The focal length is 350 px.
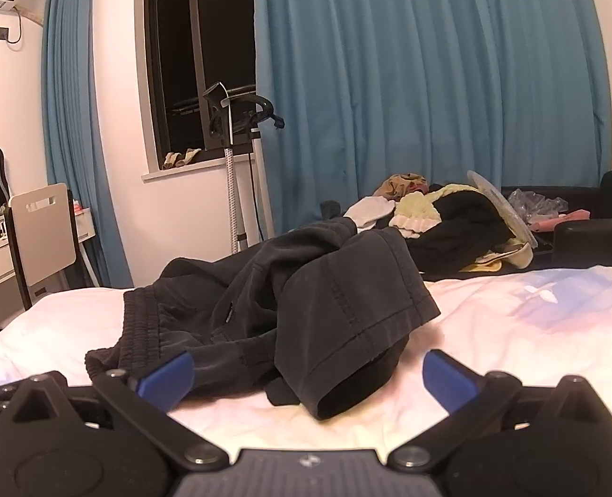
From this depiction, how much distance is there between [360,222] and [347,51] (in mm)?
764

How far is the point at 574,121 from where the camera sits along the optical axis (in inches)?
47.31

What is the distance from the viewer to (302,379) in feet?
1.03

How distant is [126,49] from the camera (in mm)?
1524

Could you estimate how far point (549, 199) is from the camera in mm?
1202

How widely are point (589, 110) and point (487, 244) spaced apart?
101.5 centimetres

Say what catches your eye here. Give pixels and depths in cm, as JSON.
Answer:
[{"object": "pants", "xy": [279, 313], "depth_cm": 40.6}]

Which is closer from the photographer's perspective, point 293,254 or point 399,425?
point 399,425

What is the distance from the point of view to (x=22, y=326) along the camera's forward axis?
1.764 feet

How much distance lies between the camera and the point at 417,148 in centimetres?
141.5

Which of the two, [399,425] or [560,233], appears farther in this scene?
[560,233]

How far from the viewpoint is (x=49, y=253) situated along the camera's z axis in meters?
1.10

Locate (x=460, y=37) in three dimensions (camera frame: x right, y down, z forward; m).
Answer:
(0.651, -0.915, 1.209)

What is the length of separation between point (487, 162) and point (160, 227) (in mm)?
1641

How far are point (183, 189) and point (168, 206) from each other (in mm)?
134

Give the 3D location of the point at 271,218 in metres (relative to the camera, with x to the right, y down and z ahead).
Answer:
(-0.129, -0.113, 1.297)

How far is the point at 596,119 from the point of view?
1.17 meters

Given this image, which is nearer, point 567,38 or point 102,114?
point 567,38
